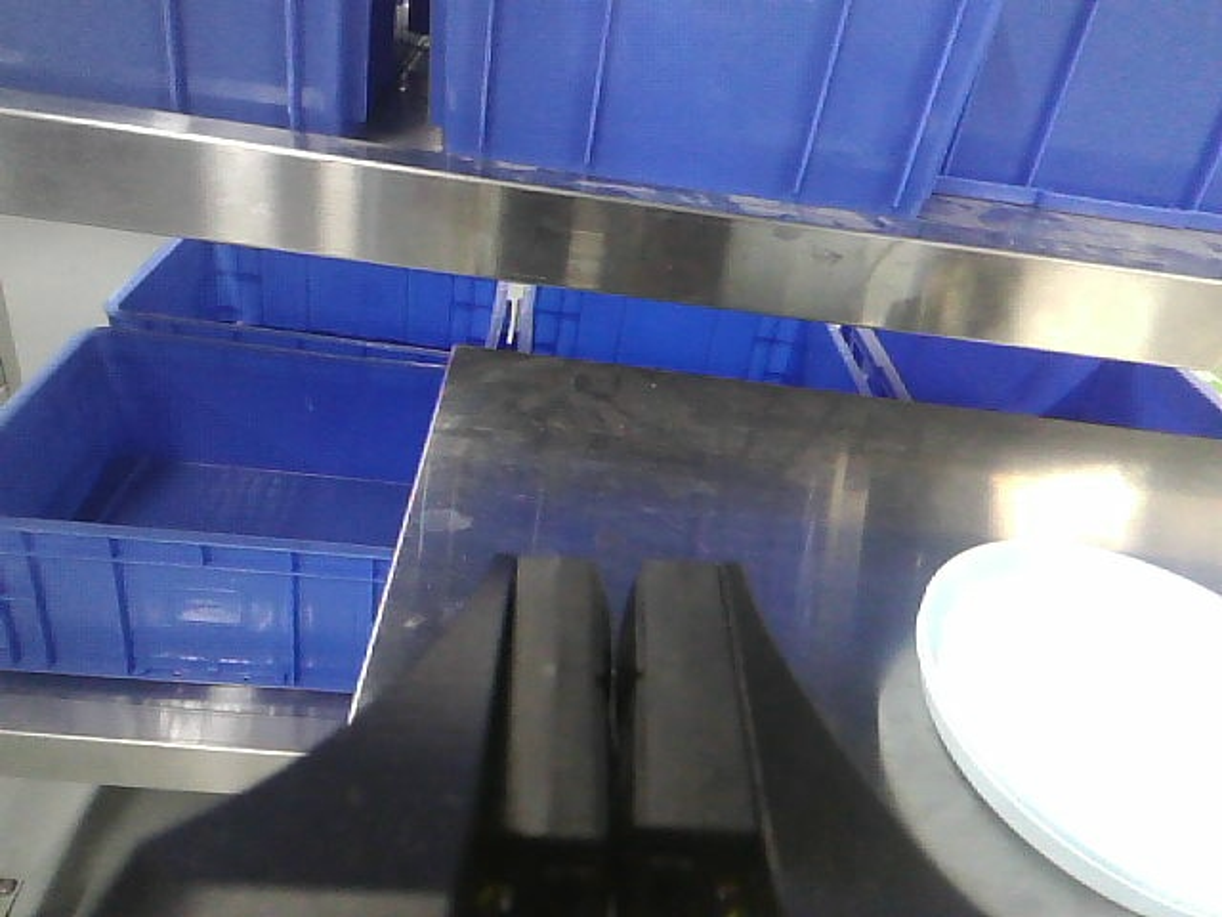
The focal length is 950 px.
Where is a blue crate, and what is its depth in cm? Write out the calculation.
Location: (778, 100)
Edge pixels: (434, 106), (961, 106)
Size in the image = 961 - 434 = 527 px
Real size ≈ 31.8 cm
Depth = focal length × real size / size in the image = 950 × 31.8 / 527 = 57.3 cm
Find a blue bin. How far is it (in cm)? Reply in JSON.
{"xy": [205, 491], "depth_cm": 105.6}
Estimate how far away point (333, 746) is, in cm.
7.7
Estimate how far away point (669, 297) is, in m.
0.561
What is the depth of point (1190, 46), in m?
0.647
